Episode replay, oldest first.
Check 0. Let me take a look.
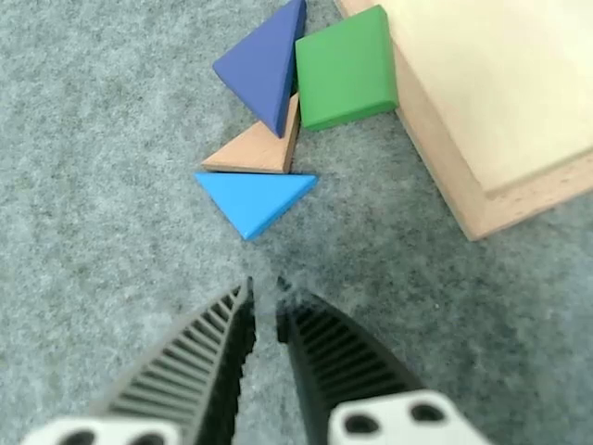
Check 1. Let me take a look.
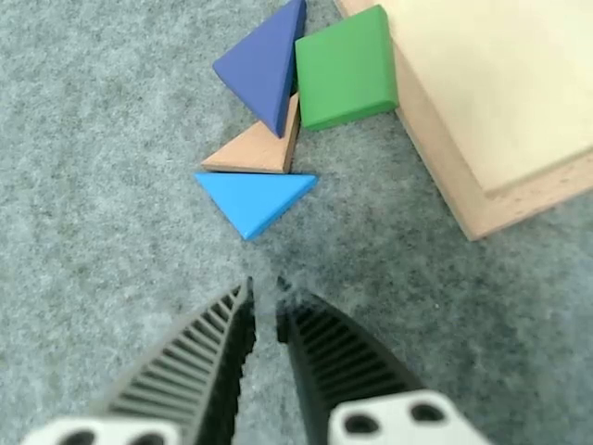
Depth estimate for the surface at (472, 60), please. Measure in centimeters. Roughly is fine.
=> 16 cm
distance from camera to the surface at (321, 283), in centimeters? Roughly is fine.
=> 15 cm
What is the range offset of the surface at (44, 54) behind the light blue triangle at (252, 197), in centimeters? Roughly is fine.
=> 6 cm
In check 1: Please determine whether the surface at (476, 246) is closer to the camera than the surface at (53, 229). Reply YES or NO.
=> YES
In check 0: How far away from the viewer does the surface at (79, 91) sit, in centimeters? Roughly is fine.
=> 20 cm
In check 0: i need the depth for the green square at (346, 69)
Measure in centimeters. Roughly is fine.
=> 15 cm
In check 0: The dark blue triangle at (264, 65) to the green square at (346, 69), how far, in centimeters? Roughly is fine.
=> 3 cm
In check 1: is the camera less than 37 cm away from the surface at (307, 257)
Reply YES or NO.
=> YES
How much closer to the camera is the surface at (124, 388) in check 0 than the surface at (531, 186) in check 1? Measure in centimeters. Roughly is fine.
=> 5 cm
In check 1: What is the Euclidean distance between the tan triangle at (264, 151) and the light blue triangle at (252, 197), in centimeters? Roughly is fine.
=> 2 cm
